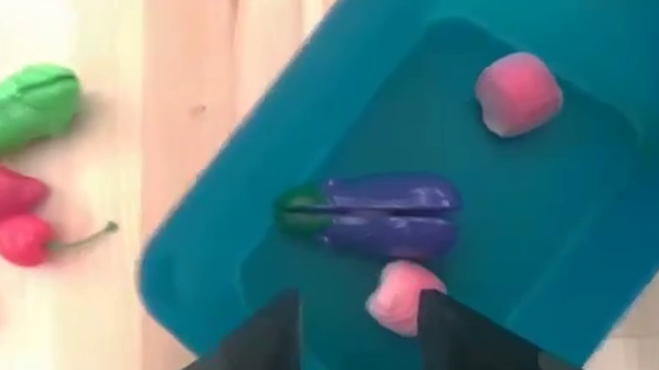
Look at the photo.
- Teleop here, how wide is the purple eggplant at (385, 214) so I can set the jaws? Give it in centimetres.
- About 3.3cm.
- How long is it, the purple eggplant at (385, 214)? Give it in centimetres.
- 6.8cm or so.
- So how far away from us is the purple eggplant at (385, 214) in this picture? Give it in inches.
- Around 7.1in.
